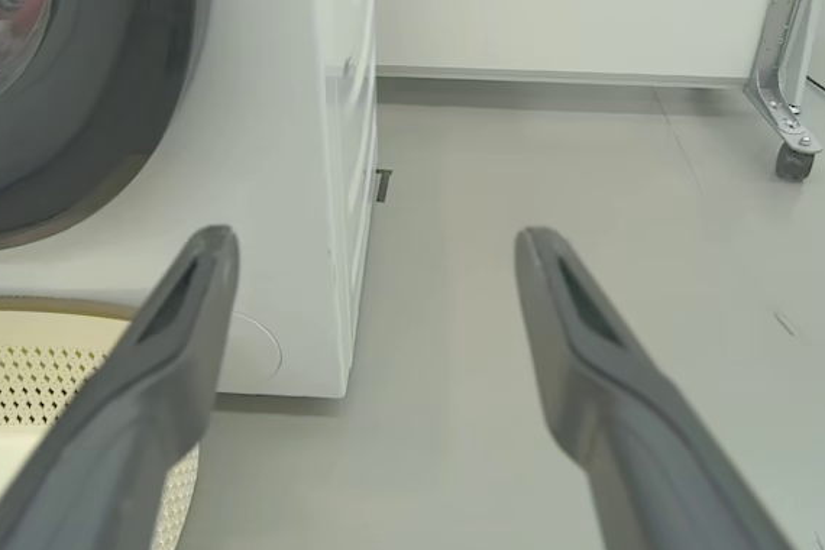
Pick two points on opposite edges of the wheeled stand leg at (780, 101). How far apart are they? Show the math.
True size ≈ 24.5 cm
Edge pixels: (768, 4), (790, 179)
Size in the image = √((790 - 768)² + (179 - 4)²) = 176 px
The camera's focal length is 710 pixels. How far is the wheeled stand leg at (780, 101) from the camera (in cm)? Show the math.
Distance from the camera = focal length · true size / size in the image = 710 · 24.5 / 176 = 98.8 cm
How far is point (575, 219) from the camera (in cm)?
86.4
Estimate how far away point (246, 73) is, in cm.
44.1
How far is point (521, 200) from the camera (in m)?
0.898
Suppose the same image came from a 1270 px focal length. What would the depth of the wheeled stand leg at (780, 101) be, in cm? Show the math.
Distance from the camera = focal length · true size / size in the image = 1270 · 24.5 / 176 = 176.8 cm
